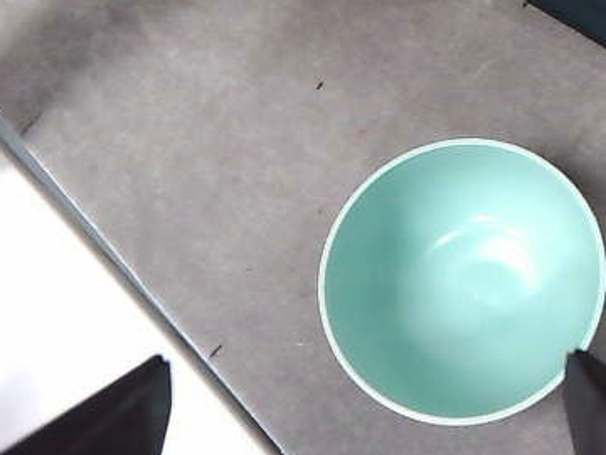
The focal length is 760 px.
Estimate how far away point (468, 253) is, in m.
0.36
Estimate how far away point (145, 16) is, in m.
0.51
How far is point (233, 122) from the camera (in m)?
0.45
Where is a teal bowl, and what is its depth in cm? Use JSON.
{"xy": [462, 277], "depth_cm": 36.3}
